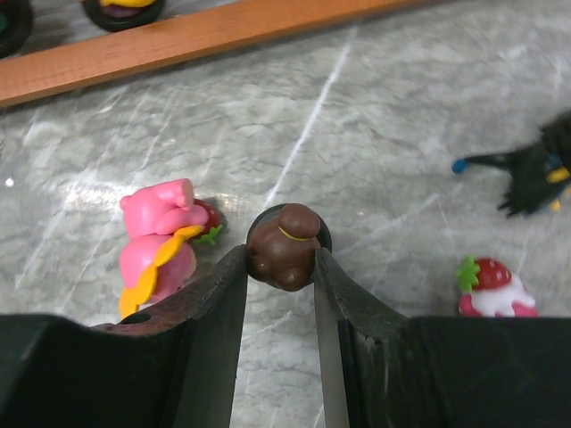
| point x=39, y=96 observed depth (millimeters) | 187 |
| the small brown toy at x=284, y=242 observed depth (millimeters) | 141 |
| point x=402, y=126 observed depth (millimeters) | 202 |
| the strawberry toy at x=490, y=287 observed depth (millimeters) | 164 |
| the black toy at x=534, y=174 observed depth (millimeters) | 162 |
